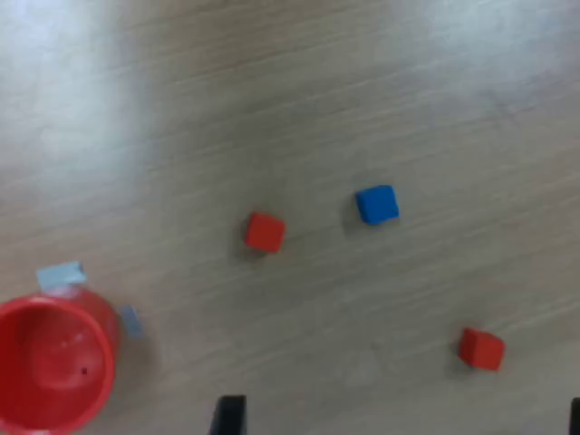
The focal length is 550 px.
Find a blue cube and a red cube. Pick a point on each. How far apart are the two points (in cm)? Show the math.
Blue cube: pixel (375, 201), depth ≈ 43.6 cm
Red cube: pixel (482, 349), depth ≈ 45.9 cm
Gap across the image ≈ 15.1 cm
Depth gap = 45.9 - 43.6 = 2.3 cm
Total distance = sqrt(gap across the image^2 + depth gap^2) = sqrt(15.1^2 + 2.3^2) = 15.3 cm
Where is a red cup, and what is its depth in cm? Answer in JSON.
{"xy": [59, 340], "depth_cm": 43.1}
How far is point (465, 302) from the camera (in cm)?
48.2
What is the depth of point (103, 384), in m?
0.370
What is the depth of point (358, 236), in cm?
46.3
